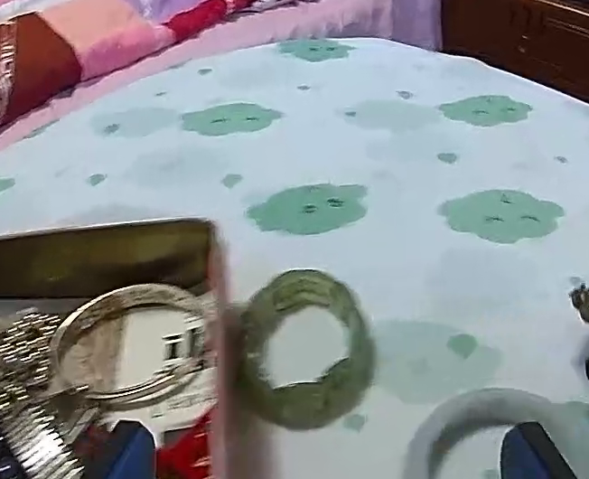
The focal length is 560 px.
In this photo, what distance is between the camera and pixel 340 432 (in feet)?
0.657

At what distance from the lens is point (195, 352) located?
0.757 ft

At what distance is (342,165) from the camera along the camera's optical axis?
340mm

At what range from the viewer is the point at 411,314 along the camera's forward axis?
0.246 meters

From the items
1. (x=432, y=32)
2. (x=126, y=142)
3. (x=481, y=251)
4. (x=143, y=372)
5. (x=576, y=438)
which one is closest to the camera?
(x=576, y=438)

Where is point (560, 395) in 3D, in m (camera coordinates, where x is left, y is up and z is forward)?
(-0.109, -0.063, 0.202)

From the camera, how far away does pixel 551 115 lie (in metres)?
0.376

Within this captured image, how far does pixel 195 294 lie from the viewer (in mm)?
255

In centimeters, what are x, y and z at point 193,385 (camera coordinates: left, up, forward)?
(4.1, -5.8, 21.7)

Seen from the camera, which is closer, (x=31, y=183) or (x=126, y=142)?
(x=31, y=183)

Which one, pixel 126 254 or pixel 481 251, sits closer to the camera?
pixel 126 254

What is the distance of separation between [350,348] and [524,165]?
0.192 m

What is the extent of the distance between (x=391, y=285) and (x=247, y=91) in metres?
0.226

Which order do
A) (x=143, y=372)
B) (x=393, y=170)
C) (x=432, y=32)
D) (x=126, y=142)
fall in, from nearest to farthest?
(x=143, y=372) < (x=393, y=170) < (x=126, y=142) < (x=432, y=32)

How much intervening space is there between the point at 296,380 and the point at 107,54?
83.4 cm

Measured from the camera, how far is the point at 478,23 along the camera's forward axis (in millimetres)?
1398

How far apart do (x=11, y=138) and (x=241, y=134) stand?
1.817 ft

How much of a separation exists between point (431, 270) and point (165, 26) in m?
0.882

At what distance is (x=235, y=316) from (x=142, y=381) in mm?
48

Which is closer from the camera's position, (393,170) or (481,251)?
(481,251)

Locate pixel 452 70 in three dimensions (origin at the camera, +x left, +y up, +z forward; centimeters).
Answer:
(-13.1, 14.4, 44.1)

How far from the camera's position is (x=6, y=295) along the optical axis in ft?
0.834

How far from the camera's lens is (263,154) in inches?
13.97
